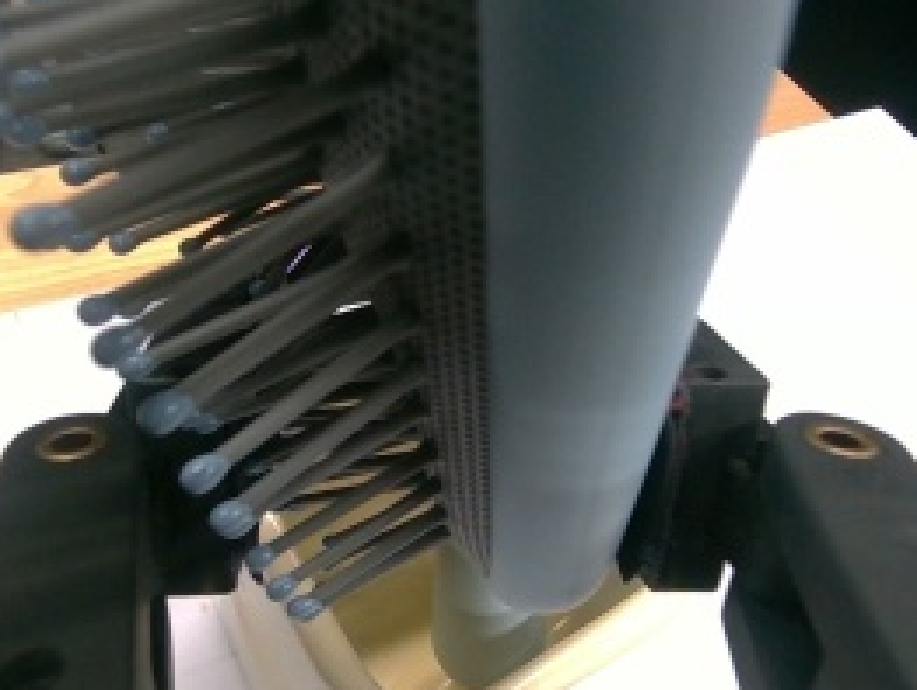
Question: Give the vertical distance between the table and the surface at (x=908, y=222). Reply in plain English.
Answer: Measured up from the table, the surface at (x=908, y=222) is at 0mm.

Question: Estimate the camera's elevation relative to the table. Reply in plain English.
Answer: The lens's height over the table is 246mm.

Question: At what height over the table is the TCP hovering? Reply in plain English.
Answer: The fingertips are 162mm off the table.

